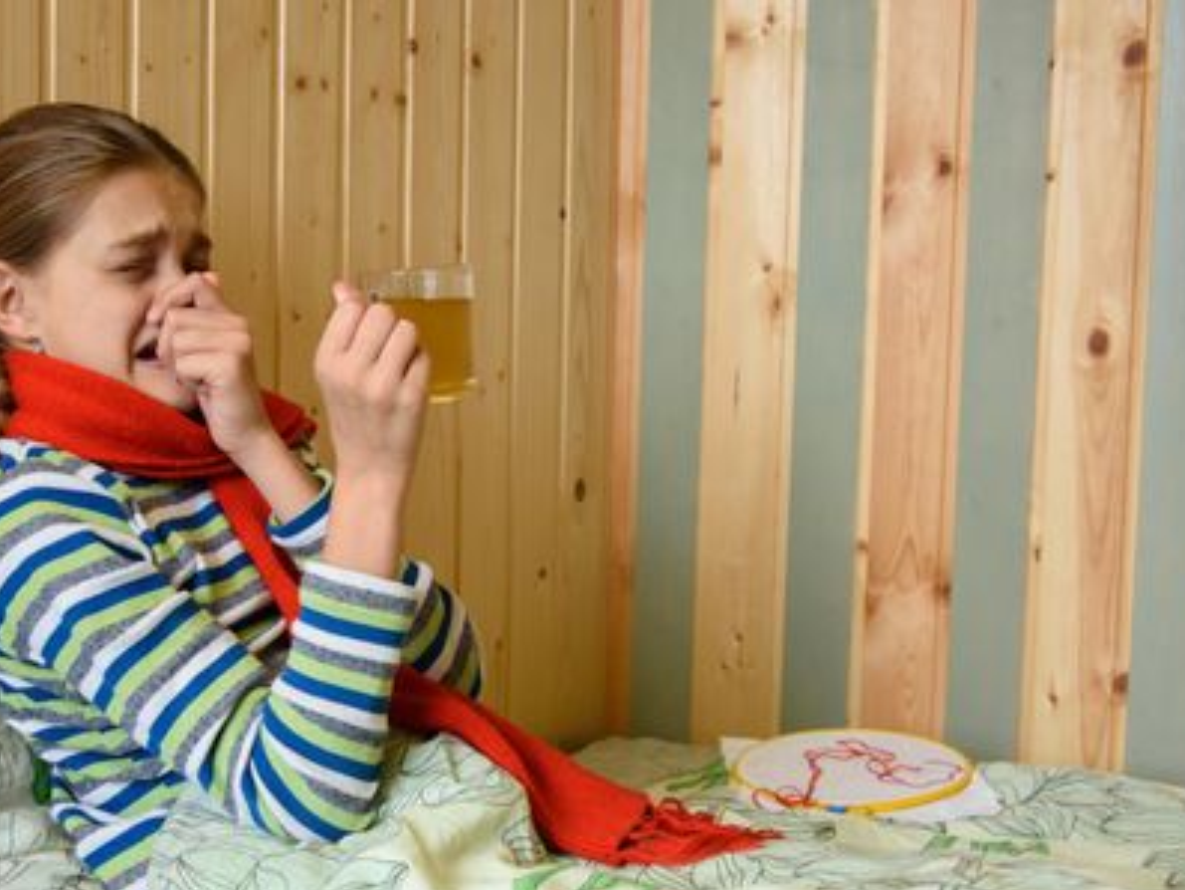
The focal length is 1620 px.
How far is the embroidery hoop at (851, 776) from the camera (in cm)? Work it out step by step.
Endpoints: (729, 770), (975, 770)
Physical size: about 27.4 cm
Size in the image = 975 - 729 = 246 px
Distance = focal length * physical size / size in the image = 1620 * 27.4 / 246 = 180.4 cm
